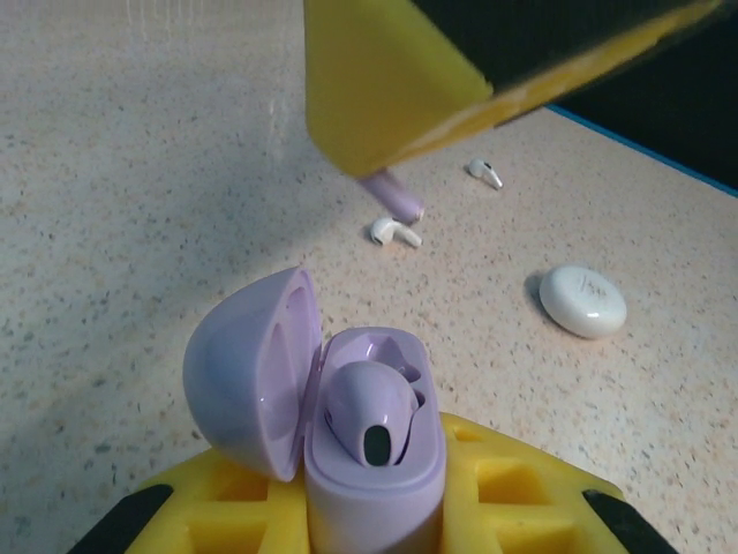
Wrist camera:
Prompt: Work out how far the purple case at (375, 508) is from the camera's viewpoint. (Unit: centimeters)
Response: 5.5

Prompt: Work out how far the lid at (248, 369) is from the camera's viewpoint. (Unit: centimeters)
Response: 5.6

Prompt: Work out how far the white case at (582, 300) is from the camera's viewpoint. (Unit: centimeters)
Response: 24.7

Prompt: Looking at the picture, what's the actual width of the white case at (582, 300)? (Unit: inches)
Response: 2.0

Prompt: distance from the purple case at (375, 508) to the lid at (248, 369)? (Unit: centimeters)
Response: 2.3

